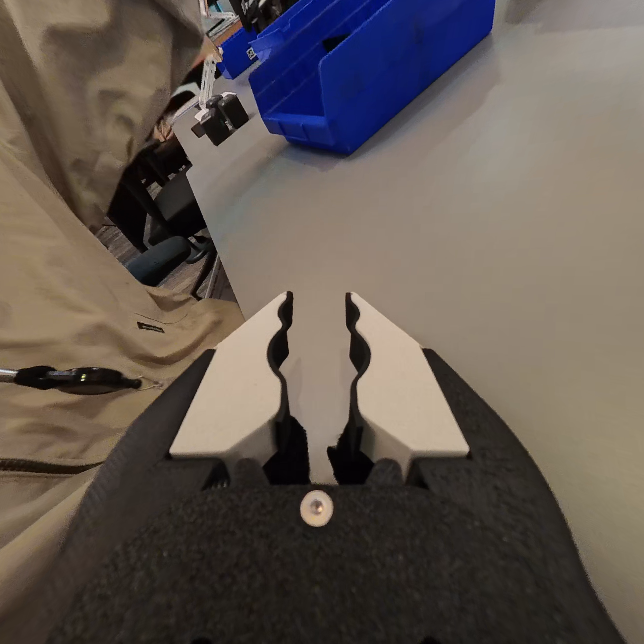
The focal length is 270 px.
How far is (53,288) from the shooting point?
23.3 cm

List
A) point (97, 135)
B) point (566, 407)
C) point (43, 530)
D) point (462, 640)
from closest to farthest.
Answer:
point (462, 640) < point (566, 407) < point (43, 530) < point (97, 135)

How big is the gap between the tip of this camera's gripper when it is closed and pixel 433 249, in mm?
120

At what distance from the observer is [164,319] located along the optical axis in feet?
1.078

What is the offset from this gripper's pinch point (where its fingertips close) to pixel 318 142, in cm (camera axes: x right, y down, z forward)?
(-0.4, -23.0, 21.6)

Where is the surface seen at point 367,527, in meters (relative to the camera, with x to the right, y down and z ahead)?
(0.008, 0.036, 0.047)

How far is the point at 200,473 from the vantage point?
0.193 ft

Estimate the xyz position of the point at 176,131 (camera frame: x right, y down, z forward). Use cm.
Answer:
(-61.3, -80.1, 113.9)

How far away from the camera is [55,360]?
216 mm

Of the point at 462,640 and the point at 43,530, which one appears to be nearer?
the point at 462,640

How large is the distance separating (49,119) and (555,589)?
0.484 metres

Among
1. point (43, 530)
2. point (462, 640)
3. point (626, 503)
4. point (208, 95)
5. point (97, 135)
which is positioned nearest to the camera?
point (462, 640)

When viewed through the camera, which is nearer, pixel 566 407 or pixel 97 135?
pixel 566 407

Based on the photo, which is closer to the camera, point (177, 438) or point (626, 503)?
point (177, 438)

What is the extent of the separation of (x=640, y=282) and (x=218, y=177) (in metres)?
0.615

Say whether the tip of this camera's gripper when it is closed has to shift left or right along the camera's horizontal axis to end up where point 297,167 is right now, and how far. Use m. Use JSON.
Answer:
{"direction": "left", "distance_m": 0.036}

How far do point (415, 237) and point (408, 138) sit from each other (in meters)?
0.171

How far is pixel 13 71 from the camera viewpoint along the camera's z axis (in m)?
0.262

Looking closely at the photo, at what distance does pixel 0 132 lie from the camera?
0.251m

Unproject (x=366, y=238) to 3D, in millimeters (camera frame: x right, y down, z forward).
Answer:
(42, -80, 259)

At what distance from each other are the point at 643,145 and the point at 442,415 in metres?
0.267

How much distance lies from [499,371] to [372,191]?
226 millimetres

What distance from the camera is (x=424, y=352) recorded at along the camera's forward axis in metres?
0.092

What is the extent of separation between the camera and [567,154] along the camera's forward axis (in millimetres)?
210

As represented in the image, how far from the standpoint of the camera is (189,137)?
37.20 inches

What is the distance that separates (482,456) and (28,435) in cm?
27.7

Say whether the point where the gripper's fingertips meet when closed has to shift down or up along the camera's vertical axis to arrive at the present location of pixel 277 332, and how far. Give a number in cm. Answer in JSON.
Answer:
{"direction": "down", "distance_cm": 1.9}
